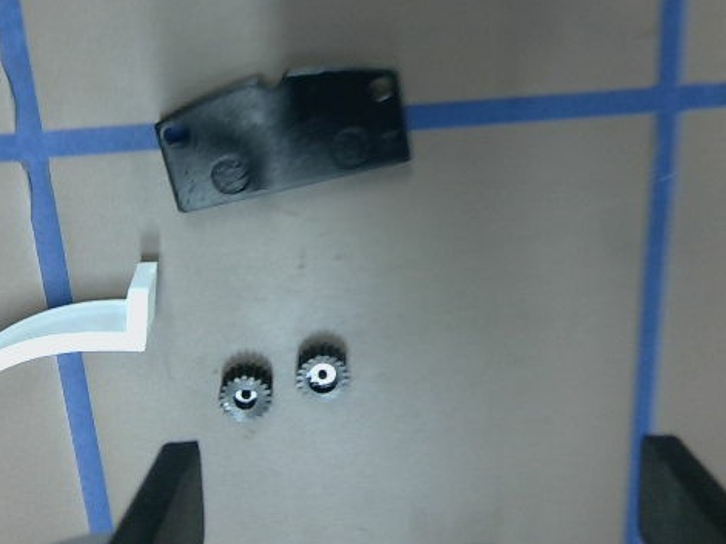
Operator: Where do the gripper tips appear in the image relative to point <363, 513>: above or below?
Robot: above
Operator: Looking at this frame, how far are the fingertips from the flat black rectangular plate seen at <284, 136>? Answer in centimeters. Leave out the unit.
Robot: 13.4
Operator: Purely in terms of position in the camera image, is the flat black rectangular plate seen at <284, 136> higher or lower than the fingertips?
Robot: higher
